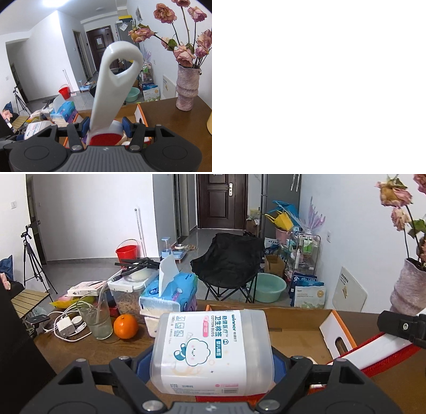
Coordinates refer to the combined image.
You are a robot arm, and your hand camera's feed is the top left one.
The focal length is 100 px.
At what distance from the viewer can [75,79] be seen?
2755 mm

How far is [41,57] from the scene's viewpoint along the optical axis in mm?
2472

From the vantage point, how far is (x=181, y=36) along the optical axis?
560mm

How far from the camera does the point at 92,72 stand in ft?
14.490

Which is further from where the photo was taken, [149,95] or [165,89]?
[149,95]

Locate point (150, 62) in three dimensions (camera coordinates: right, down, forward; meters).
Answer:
(0.898, -0.679, 1.786)

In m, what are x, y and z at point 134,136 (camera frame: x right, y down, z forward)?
(0.022, 0.032, 0.071)

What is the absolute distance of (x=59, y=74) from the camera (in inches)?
107.11

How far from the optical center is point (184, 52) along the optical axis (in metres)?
0.199

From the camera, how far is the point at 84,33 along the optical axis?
3785mm

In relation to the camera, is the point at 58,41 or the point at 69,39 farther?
the point at 69,39

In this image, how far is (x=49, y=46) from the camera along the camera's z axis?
230.4cm

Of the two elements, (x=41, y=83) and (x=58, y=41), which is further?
(x=41, y=83)

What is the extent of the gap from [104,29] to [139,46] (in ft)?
7.497

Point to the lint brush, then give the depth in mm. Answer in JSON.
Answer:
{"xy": [106, 140], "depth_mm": 117}

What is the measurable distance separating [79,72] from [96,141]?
3.238m

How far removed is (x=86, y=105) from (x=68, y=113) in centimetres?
175.3

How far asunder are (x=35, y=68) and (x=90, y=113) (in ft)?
11.163
